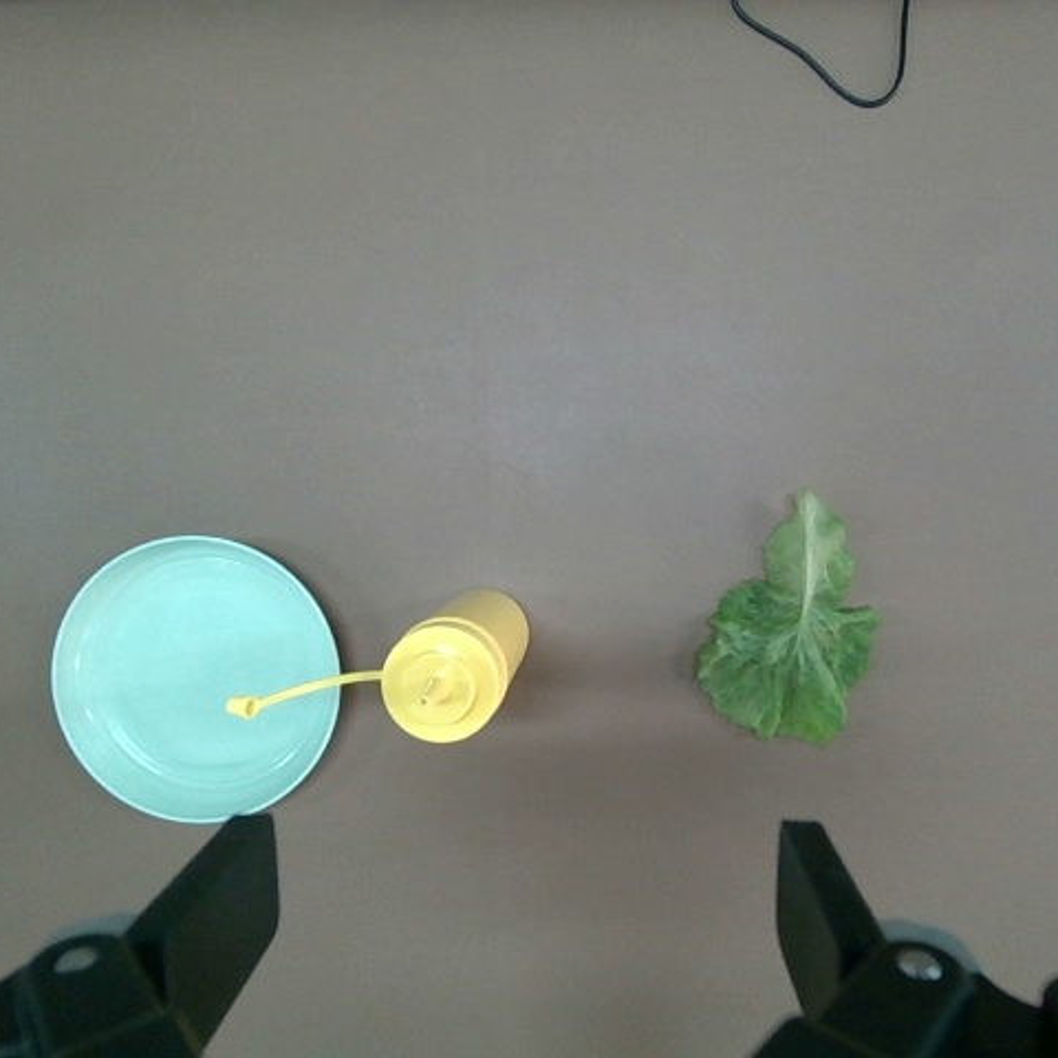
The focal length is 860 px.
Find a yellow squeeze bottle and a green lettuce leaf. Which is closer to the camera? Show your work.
Yellow squeeze bottle: at (450, 668), depth ≈ 43.2 cm
Green lettuce leaf: at (790, 640), depth ≈ 58.0 cm
Compare the depths: 43.2 < 58.0
Closer to the camera: yellow squeeze bottle
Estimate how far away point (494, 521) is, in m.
0.597
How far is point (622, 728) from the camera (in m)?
0.603
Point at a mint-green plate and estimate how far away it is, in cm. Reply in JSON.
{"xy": [192, 677], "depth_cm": 59.6}
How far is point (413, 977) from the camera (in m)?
0.612
